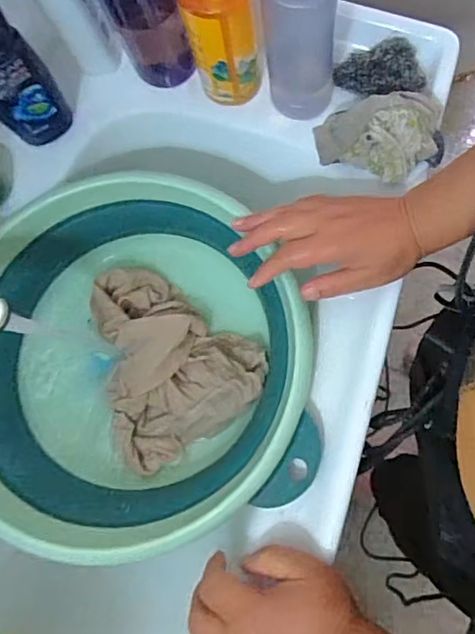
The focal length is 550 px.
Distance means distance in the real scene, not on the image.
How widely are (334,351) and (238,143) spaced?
0.797ft

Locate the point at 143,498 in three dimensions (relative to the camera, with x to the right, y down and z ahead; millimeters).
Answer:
(-73, 147, 535)

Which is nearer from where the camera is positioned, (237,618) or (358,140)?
(237,618)

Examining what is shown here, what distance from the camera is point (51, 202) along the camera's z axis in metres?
0.519

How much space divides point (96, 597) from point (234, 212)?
0.354 meters

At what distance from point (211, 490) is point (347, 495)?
0.377 ft

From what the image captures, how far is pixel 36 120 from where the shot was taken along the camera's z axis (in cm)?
53.8

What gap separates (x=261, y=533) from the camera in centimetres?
48.7

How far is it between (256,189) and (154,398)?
0.235 meters

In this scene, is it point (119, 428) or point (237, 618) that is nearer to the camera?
point (237, 618)

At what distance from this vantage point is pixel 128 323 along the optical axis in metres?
0.572

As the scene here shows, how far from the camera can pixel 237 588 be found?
44.2 centimetres

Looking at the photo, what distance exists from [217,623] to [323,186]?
1.249ft

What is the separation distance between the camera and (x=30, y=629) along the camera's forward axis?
53.3cm

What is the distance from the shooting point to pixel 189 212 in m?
0.543

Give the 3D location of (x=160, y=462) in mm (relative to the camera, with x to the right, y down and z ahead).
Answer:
(-64, 126, 571)

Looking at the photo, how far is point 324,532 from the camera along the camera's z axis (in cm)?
46.4

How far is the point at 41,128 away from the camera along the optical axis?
548 millimetres

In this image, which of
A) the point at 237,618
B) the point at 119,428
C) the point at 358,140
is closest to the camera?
the point at 237,618

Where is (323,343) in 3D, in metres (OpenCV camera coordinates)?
(0.082, 0.018, 0.497)

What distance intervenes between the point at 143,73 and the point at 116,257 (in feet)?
0.633

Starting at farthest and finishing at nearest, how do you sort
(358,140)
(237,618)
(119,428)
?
(119,428) → (358,140) → (237,618)
